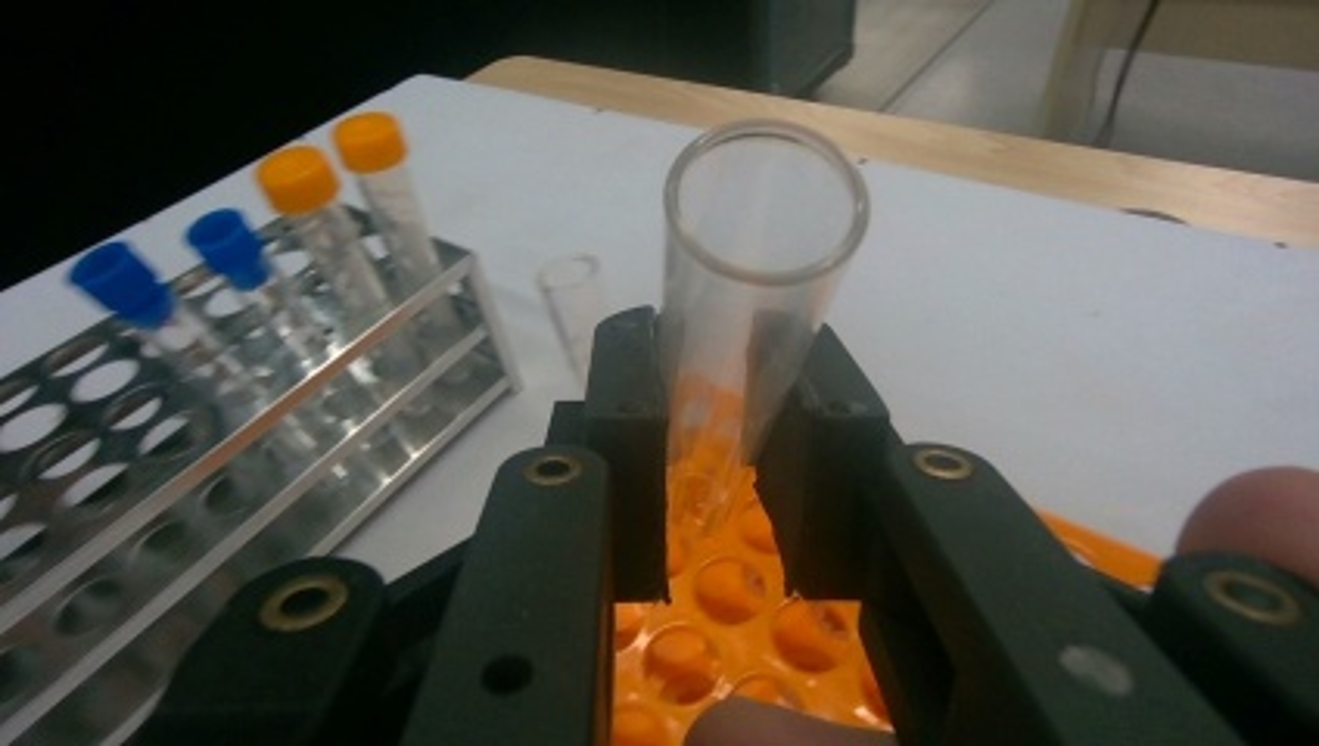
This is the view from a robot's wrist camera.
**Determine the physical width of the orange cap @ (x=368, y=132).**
2.0 cm

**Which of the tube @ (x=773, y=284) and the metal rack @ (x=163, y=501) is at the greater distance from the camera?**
the metal rack

